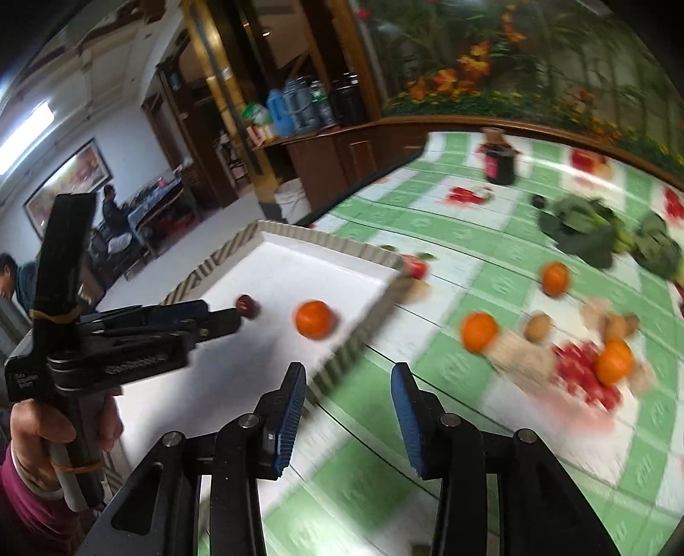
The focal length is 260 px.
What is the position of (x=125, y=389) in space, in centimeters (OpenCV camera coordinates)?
(-27.4, 10.7, 23.3)

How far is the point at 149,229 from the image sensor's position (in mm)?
2868

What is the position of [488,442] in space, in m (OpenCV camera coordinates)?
(0.047, 0.045, 0.067)

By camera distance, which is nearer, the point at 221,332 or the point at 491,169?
the point at 221,332

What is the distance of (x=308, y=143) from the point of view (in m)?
1.321

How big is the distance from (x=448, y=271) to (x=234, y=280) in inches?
9.92

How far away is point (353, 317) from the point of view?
230mm

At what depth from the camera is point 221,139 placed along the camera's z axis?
10.922 ft

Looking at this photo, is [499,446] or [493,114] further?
[493,114]

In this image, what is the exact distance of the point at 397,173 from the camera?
450mm

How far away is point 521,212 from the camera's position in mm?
279

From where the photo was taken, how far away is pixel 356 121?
1.157 metres

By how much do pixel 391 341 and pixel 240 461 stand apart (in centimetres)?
16.3

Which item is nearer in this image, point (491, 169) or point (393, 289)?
point (393, 289)

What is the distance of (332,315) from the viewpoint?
0.219m

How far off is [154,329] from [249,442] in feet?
0.313

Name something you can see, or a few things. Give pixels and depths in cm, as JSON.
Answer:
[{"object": "red date", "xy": [247, 305], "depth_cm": 25.3}, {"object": "dark jar", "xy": [500, 163], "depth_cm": 31.4}]

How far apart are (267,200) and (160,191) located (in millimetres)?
2100
